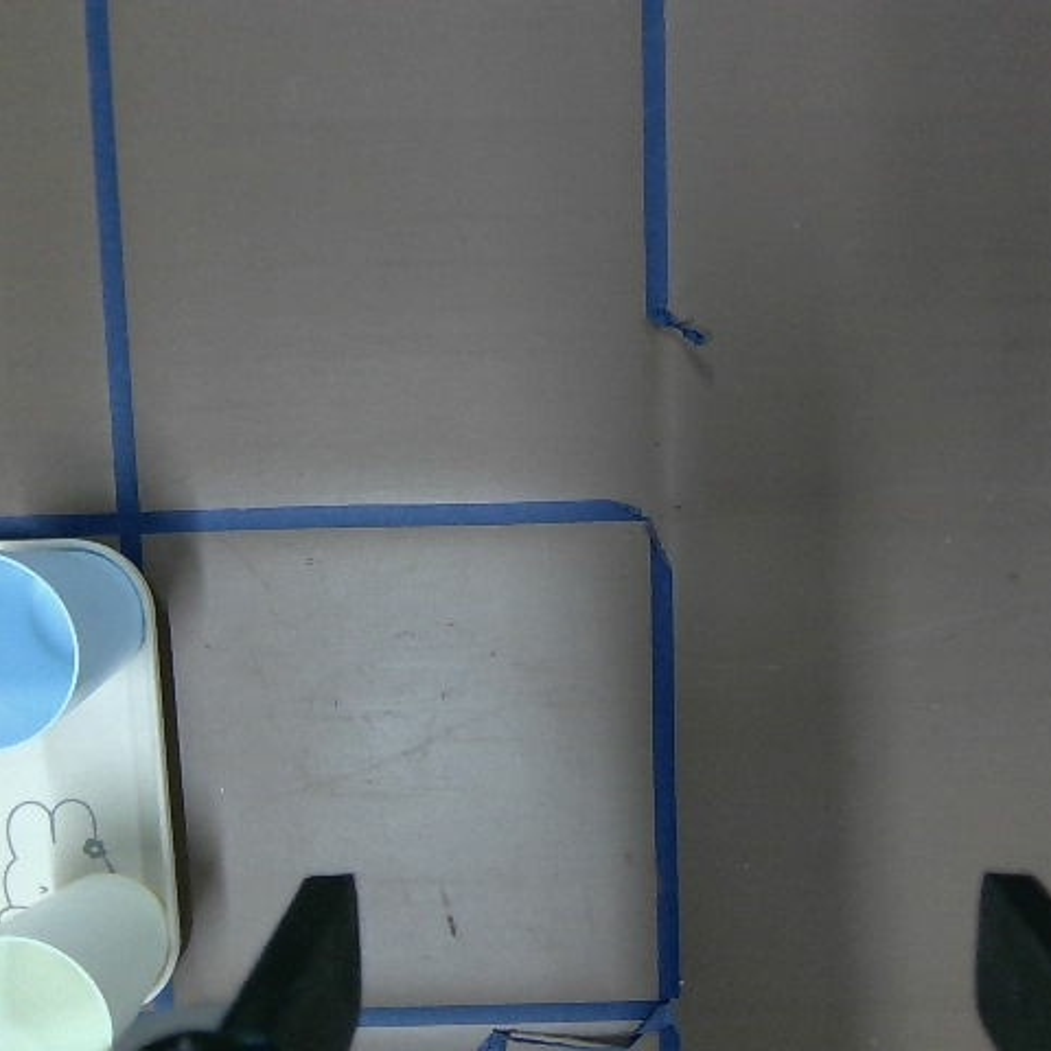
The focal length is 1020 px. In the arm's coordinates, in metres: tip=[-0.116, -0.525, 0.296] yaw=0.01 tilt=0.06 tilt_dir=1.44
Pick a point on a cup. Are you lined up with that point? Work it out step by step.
Cup: at (7, 636)
Spot straight below the gripper: (626, 618)
Offset right in the image ≈ -0.273 m
Offset up in the image ≈ 0.001 m
Image right, in the arm's axes = (cos(yaw), sin(yaw)) = (cos(0.01), sin(0.01)) = (1.000, 0.010)
Image up, in the arm's axes = (-sin(yaw), cos(yaw)) = (-0.010, 1.000)
Move = offset right * image right + offset up * image up = -0.273 * (1.000, 0.010) + 0.001 * (-0.010, 1.000) = (-0.273, -0.002) m
New position = tip + move = (-0.116, -0.525) + (-0.273, -0.002) = (-0.389, -0.527) m
Distance to move = sqrt((-0.273)^2 + (-0.002)^2) = 0.273 m
Lined up (within 0.02 m)? 0.273 >= 0.02, so no
